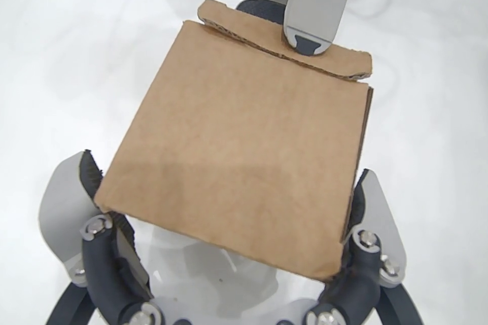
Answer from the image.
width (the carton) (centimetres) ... 8.4
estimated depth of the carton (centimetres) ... 8.9
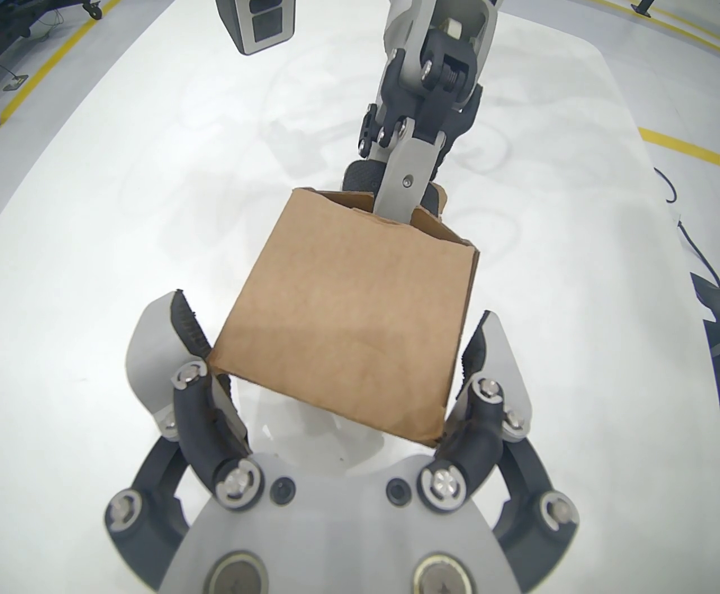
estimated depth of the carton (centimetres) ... 9.2
